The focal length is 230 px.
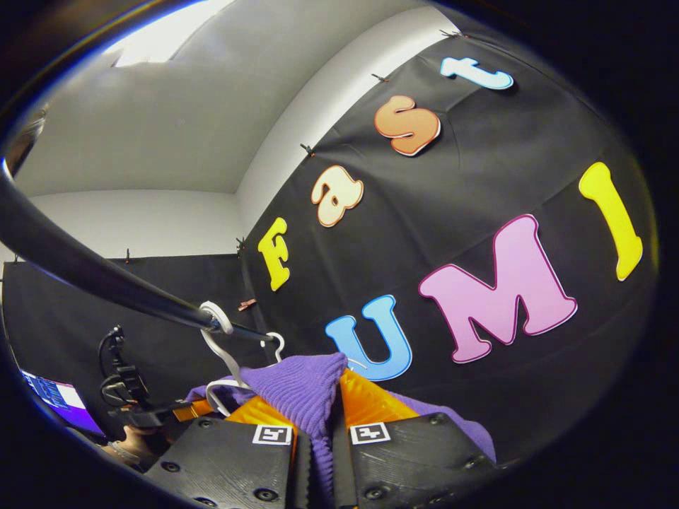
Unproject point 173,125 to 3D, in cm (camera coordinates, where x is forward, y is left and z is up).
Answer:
(118.2, 131.1, 123.2)

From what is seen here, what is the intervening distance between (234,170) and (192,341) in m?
1.87

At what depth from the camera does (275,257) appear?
1.02 meters

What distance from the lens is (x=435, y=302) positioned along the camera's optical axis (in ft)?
1.73

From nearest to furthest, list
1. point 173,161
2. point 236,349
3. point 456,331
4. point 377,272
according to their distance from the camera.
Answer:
point 456,331 < point 377,272 < point 236,349 < point 173,161

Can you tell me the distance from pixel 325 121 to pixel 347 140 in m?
0.74

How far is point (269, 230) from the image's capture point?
3.476 ft

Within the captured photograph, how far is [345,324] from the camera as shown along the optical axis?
728 millimetres

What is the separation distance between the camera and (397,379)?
0.57 metres

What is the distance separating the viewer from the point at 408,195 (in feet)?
1.93

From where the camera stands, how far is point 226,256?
50.43 inches

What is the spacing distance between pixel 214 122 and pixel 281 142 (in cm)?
65.2

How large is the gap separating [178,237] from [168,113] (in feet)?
4.09

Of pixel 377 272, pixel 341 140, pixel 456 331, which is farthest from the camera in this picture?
pixel 341 140

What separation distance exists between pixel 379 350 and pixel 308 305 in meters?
0.35

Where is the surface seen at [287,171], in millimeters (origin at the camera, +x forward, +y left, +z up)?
(1529, 368, 694)

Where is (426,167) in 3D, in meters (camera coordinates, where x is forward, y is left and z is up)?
(0.546, -0.240, 0.268)

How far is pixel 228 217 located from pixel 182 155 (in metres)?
0.86

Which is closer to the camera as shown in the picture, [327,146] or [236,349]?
[327,146]

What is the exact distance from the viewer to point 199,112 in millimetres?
1224

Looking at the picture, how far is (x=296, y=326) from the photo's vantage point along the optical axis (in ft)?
2.95

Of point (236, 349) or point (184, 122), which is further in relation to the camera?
point (184, 122)

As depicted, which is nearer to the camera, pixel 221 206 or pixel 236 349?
pixel 236 349
